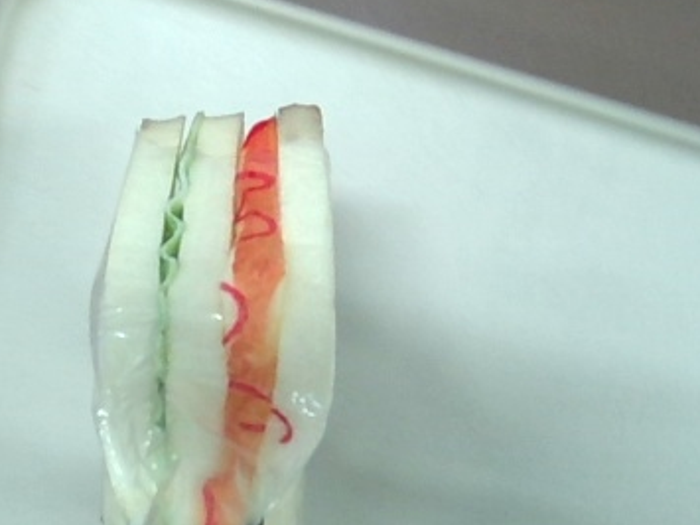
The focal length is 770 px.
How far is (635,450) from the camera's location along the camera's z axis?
1.007 feet

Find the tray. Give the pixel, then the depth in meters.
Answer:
[568,372], 0.302 meters

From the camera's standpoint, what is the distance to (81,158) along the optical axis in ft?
0.929

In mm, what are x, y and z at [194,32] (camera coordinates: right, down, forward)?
(-58, -84, 280)

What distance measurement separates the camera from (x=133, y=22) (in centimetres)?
27.8

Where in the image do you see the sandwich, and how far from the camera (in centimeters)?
(215, 308), 15.8 centimeters

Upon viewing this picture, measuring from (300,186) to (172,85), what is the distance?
0.123m

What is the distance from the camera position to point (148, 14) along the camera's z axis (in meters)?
0.278

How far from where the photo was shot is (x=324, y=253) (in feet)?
0.553

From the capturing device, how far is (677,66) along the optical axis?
0.953 ft

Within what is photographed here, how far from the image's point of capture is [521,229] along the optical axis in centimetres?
29.5

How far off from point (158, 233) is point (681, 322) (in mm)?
213

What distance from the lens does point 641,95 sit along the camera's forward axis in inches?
11.47

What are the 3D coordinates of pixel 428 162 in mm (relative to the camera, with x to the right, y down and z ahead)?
(28, -36, 290)

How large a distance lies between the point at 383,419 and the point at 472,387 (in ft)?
0.119

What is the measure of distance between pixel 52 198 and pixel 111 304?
14.6cm

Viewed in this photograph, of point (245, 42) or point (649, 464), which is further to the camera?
point (649, 464)

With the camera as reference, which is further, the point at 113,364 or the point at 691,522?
the point at 691,522
